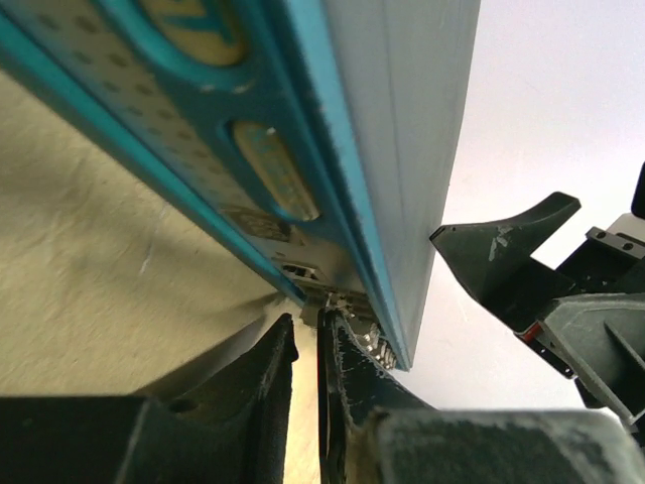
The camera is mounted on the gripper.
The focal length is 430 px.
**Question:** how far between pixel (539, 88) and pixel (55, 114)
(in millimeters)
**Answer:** It comes to 739 millimeters.

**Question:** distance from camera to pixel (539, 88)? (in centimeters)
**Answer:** Approximately 66.0 centimeters.

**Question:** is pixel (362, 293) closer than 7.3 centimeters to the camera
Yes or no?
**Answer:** no

